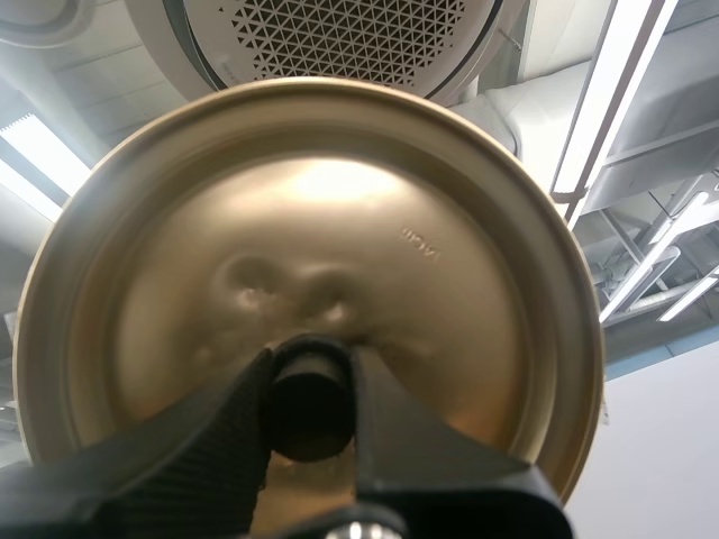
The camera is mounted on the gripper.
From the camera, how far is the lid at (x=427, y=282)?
0.142 meters.
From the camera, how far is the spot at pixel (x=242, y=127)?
0.130 meters.
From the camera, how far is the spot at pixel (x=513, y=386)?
0.144 meters.
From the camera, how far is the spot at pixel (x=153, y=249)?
0.139 meters.
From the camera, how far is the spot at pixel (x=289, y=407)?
0.112 meters.
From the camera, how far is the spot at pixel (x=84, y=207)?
0.126 meters.
